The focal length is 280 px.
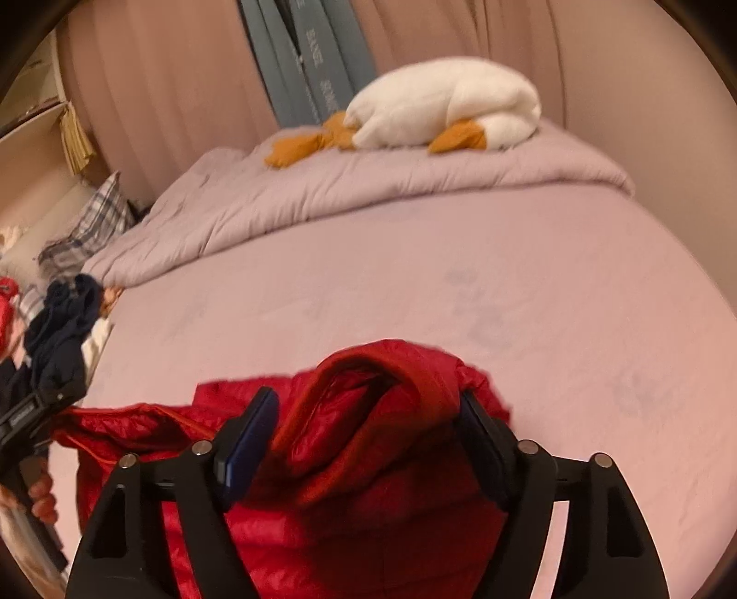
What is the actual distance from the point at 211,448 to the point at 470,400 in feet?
0.307

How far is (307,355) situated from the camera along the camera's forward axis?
0.326 metres

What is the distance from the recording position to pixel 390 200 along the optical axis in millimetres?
549

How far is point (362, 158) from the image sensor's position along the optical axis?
609 millimetres

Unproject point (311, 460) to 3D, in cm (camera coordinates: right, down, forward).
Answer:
(-2.4, 6.1, 11.2)

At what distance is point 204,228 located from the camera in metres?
0.609

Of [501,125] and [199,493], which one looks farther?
[501,125]

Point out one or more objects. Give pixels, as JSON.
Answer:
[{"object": "jacket", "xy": [369, 461]}]

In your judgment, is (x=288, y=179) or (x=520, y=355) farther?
(x=288, y=179)

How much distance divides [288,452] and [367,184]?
55.3cm

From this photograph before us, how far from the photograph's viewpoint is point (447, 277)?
35.8 cm

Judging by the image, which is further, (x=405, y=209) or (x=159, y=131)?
(x=159, y=131)

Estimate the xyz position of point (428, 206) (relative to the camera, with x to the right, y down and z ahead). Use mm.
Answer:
(114, -208, 496)

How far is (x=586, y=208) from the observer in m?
0.394

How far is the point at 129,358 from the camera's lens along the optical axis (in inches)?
16.34

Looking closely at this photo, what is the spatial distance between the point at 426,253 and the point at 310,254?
0.197 metres

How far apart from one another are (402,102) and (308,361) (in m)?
0.604

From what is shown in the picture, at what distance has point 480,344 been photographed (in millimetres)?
276
